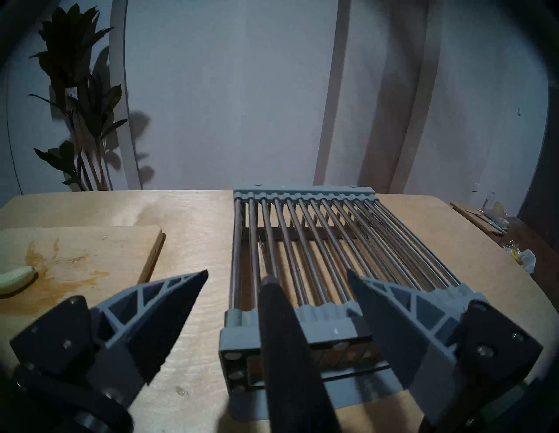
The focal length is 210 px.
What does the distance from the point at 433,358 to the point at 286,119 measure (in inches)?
54.94

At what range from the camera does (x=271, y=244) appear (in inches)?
8.17

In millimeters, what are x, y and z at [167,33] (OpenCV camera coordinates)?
(-671, -1126, 1082)

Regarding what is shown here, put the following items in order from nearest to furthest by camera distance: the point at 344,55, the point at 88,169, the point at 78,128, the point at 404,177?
the point at 78,128, the point at 88,169, the point at 344,55, the point at 404,177

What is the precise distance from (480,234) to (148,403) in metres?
0.638

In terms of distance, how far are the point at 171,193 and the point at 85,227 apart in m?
0.187

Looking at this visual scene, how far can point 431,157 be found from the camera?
5.065 feet

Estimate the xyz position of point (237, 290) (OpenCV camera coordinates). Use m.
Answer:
(-0.029, 0.054, 0.153)

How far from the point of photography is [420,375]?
0.057m

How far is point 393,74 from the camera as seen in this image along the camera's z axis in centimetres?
137.8

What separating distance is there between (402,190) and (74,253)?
197.3cm

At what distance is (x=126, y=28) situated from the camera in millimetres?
1004

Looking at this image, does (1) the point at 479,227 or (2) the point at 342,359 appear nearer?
(2) the point at 342,359

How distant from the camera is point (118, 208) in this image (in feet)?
1.276

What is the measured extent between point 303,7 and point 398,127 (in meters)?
1.117

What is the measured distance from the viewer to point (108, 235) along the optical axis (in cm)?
28.8

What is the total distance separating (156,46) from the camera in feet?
3.642

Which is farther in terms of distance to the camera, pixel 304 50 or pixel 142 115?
pixel 142 115

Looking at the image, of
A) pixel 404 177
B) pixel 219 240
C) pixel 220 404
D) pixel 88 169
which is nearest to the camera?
pixel 220 404

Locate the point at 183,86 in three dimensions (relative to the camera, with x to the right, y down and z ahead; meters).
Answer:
(-0.601, -0.838, 1.266)

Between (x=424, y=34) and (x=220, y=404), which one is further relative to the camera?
(x=424, y=34)

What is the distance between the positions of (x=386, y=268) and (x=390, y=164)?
72.97 inches

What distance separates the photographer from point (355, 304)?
145 millimetres
